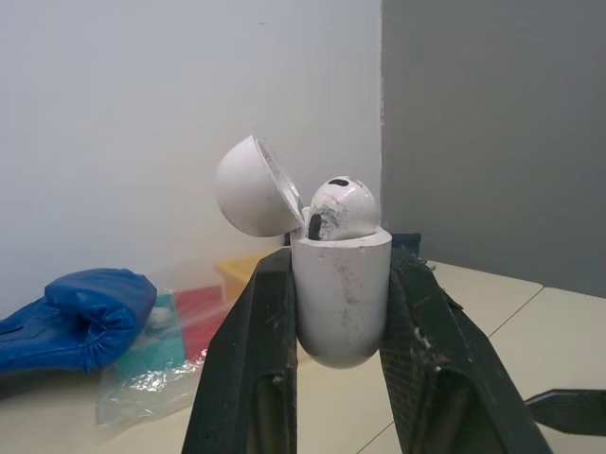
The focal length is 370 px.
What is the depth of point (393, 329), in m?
0.072
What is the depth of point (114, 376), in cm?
36.1
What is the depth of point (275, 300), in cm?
6.9
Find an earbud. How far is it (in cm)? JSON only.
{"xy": [344, 210], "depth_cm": 7.4}
